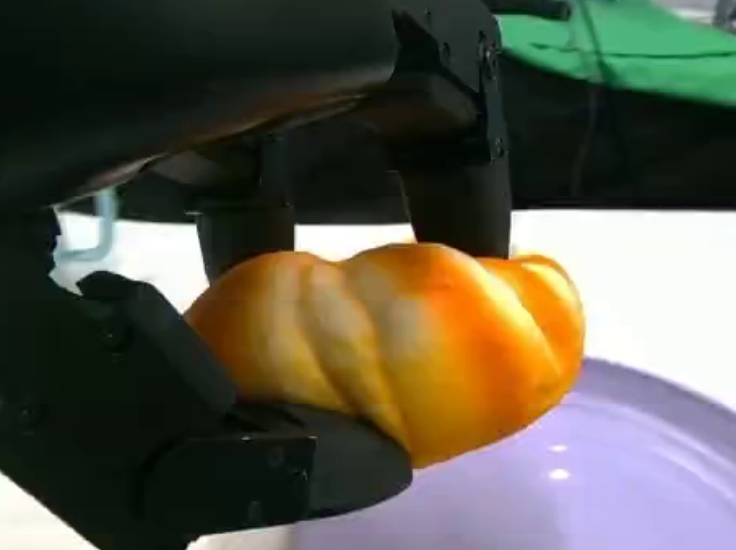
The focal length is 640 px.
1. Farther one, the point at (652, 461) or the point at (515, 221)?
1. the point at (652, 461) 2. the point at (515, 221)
2.
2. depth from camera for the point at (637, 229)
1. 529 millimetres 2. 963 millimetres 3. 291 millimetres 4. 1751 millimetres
1.
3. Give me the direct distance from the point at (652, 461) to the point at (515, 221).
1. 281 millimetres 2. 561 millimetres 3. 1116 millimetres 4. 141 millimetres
1.
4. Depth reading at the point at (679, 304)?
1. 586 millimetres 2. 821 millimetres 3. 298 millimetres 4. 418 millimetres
4.
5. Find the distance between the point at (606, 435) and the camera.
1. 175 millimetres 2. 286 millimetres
2.
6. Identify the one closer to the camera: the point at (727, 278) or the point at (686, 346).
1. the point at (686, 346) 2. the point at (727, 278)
1.
